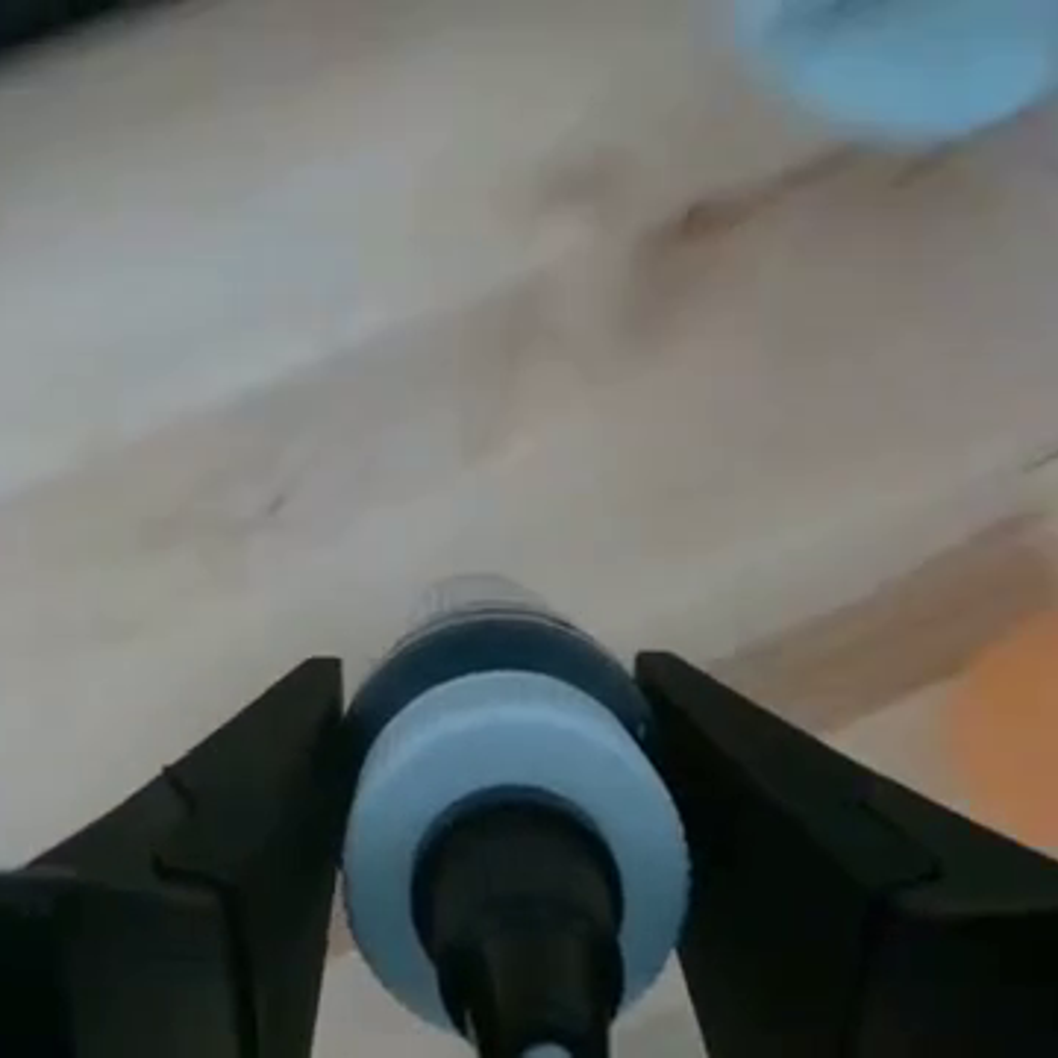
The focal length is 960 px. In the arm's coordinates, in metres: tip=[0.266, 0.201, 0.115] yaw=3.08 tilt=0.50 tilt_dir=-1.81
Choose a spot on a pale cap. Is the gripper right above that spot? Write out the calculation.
Pale cap: pixel (515, 742)
Where the gripper would land: (499, 705)
Gap right in the picture ≈ -0.004 m
Gap up in the picture ≈ -0.002 m
Picture right, in the arm's axes = (cos(yaw), sin(yaw)) = (cos(3.08), sin(3.08)) = (-0.998, 0.062)
Picture up, in the arm's axes = (-sin(yaw), cos(yaw)) = (-0.062, -0.998)
Move = gap right × picture right + gap up × picture up = -0.004 × (-0.998, 0.062) + (-0.002) × (-0.062, -0.998) = (0.004, 0.002) m
Target = tip + move = (0.266, 0.201) + (0.004, 0.002) = (0.270, 0.203) m
Length of the move = √(0.004² + 0.002²) = 0.004 m
Lined up (within 0.02 m)? 0.004 < 0.02, so yes
